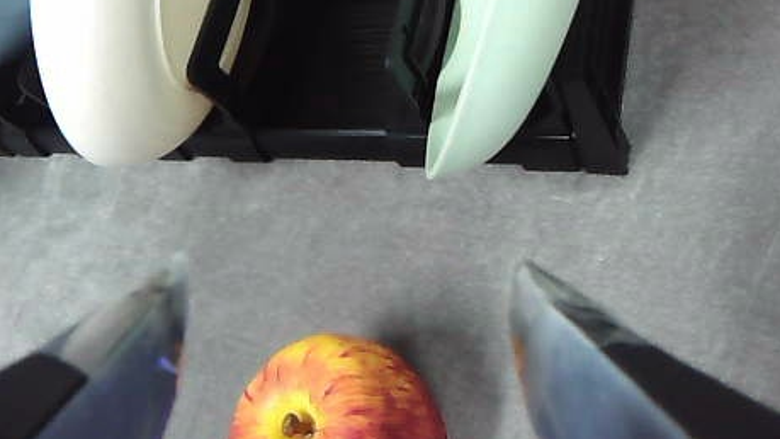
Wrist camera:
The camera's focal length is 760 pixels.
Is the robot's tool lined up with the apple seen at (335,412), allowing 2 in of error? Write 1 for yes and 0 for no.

0

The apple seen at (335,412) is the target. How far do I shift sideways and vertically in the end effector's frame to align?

0.5 cm to the left, 10.2 cm down

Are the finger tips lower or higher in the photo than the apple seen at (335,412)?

higher

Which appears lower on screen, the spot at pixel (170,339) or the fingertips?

the spot at pixel (170,339)

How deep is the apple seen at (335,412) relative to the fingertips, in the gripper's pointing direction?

about 8.4 cm

